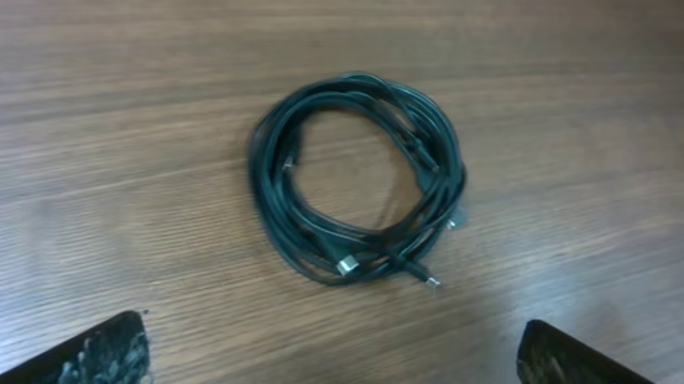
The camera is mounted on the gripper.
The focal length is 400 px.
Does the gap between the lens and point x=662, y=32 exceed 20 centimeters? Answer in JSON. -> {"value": true}
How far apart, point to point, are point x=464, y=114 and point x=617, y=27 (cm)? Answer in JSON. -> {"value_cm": 24.8}
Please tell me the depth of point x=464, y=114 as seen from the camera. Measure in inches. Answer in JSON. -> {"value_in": 11.8}
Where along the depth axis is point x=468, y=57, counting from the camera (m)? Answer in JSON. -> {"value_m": 0.328}
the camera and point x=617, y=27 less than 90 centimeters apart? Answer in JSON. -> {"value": true}
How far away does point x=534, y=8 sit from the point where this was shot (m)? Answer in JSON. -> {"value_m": 0.385}
